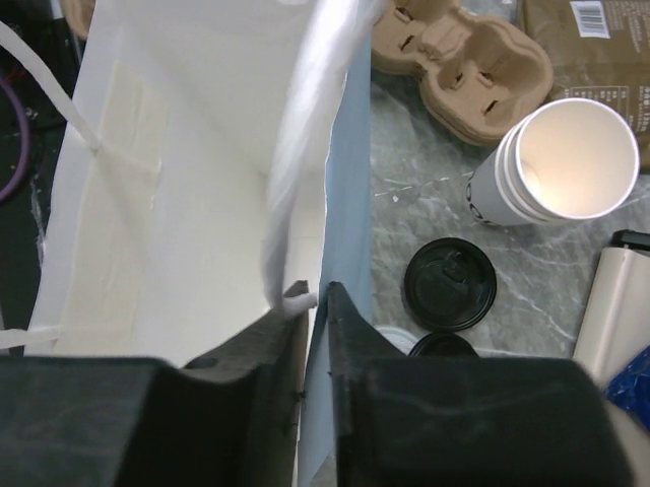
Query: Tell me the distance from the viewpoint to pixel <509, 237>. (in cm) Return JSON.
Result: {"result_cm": 41.8}
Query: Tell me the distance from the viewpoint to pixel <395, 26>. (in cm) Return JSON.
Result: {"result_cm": 40.9}
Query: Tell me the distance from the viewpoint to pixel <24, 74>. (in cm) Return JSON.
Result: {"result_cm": 41.0}
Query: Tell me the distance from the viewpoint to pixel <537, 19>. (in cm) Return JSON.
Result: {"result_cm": 41.3}
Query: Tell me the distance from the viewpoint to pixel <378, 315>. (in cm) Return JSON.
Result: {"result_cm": 40.8}
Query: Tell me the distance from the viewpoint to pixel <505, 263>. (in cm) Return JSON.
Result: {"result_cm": 41.6}
